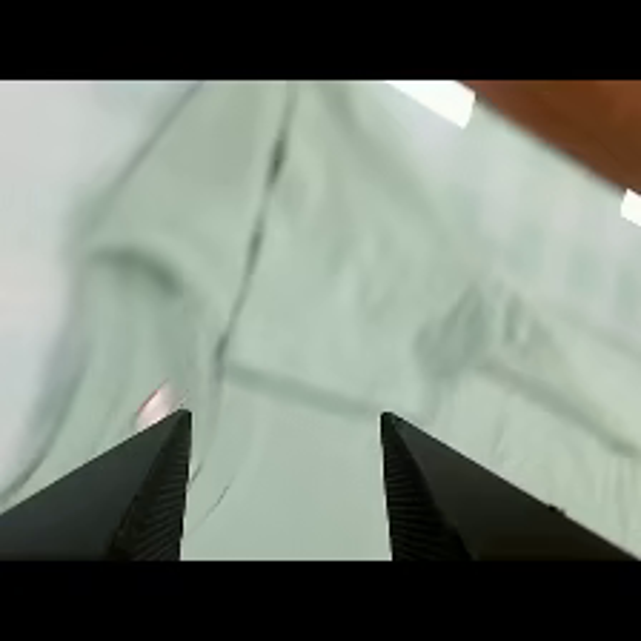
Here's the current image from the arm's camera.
(1) Which one is farther, camera-wise: the spot at [433, 161] or the spot at [596, 218]?
Solution: Of the two, the spot at [433, 161] and the spot at [596, 218], the farther is the spot at [596, 218].
(2) Let me know the depth of the spot at [499, 467]. Round it.
Solution: The spot at [499, 467] appears at a camera distance of 49 cm.
(3) The spot at [41, 264] and the spot at [155, 382]: distance? Round it.
Solution: The distance of the spot at [41, 264] from the spot at [155, 382] is about 7 cm.
